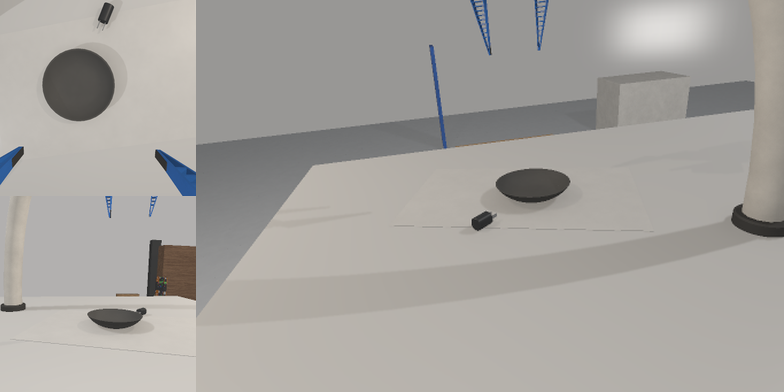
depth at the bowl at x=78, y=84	41.0 cm.
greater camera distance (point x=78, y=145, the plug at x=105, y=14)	Point x=78, y=145.
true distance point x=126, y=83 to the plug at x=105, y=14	15.7 cm.
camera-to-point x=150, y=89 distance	41.6 cm.
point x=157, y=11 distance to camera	39.4 cm.
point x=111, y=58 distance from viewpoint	40.6 cm.
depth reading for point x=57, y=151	43.6 cm.
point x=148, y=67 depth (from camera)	41.0 cm.
